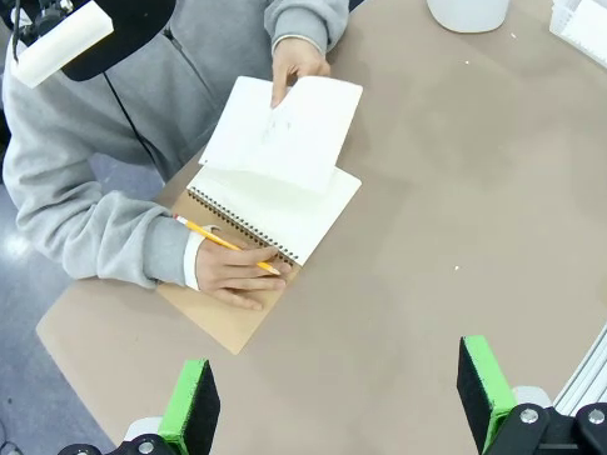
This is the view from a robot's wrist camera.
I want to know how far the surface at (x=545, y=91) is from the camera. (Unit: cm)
Approx. 60.6 centimeters
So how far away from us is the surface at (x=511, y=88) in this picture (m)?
Approx. 0.616 meters
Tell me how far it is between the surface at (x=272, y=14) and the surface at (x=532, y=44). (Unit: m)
Approx. 0.423 meters
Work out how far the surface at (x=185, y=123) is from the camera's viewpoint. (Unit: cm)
Approx. 70.2 centimeters
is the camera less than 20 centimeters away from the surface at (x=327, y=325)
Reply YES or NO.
NO
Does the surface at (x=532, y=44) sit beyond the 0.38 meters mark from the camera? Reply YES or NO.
YES
